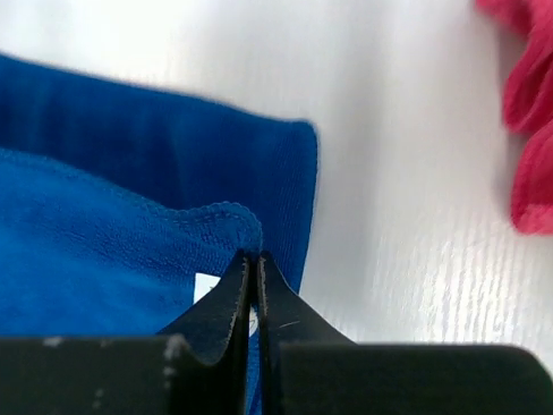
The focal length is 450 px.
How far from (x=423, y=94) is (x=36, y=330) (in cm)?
21.1

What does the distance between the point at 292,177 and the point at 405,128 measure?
0.159 feet

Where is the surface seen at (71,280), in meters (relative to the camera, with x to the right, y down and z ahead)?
(-0.096, 0.034, 0.204)

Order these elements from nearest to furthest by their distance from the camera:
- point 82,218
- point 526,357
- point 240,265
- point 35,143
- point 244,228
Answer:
point 526,357, point 240,265, point 244,228, point 82,218, point 35,143

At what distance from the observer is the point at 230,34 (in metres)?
0.192

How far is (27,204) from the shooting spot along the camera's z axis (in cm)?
19.7

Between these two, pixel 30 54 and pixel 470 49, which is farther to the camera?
pixel 30 54

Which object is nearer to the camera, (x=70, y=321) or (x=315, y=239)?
(x=315, y=239)

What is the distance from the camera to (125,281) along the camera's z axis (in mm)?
194

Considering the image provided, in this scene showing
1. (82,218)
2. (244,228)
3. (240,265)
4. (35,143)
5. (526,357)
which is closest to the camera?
(526,357)

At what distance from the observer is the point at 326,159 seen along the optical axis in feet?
0.604

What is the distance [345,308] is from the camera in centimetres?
18.5

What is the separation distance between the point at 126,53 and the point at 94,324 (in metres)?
0.129

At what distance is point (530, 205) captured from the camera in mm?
143

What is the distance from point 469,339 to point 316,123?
10.5 cm

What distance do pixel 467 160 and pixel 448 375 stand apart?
0.153 metres

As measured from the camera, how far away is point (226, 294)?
0.104 meters

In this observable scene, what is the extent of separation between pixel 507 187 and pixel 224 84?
12.1cm

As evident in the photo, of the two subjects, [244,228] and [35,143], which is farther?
[35,143]

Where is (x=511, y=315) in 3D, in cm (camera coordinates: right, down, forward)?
(8.9, 4.1, 17.0)

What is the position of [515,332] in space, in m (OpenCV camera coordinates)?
(0.090, 0.047, 0.170)

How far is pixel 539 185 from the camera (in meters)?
0.158

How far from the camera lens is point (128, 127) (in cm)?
20.7
